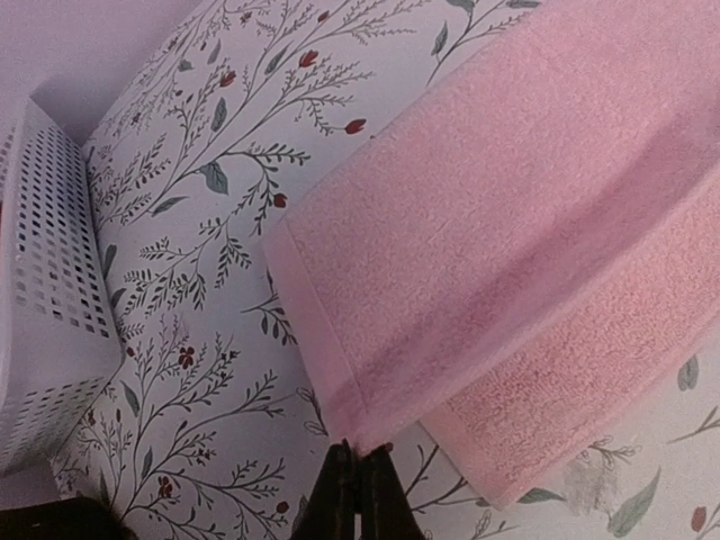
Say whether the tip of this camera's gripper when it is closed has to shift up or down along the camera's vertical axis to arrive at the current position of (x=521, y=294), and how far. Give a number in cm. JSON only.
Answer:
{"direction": "up", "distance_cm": 4.0}

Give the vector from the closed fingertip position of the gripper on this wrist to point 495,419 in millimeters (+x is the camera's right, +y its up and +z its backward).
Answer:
(54, -8, -41)

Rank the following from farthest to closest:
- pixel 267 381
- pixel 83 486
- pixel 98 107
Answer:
pixel 98 107, pixel 83 486, pixel 267 381

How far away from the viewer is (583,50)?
14.9 centimetres

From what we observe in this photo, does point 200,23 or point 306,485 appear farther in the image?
point 200,23

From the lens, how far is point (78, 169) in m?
0.306

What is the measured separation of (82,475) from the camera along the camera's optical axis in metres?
0.240

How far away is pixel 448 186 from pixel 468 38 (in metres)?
0.092

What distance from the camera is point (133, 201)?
27.3 centimetres

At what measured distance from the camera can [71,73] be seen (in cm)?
30.9

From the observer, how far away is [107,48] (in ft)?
1.043

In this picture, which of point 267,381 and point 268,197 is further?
point 268,197

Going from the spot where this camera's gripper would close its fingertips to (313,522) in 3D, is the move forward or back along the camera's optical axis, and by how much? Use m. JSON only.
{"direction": "back", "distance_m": 0.035}

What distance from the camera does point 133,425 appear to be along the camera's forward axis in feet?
0.720

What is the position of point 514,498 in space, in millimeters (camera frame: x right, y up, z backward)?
(62, -92, -123)

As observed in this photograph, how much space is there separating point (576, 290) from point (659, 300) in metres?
0.036

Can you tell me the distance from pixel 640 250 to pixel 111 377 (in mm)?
318

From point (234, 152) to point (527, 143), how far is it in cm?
17.3

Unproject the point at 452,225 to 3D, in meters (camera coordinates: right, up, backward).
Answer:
(0.041, 0.017, -0.158)

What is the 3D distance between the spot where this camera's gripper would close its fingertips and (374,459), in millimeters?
15

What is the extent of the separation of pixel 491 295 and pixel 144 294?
222 mm

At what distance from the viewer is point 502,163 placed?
0.155m

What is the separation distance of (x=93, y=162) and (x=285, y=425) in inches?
13.74

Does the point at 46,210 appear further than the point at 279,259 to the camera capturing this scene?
Yes

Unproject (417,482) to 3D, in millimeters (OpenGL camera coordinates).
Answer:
(25, -90, -141)

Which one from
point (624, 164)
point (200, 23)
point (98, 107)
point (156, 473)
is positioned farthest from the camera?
point (98, 107)

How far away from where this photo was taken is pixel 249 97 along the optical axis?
0.239 metres
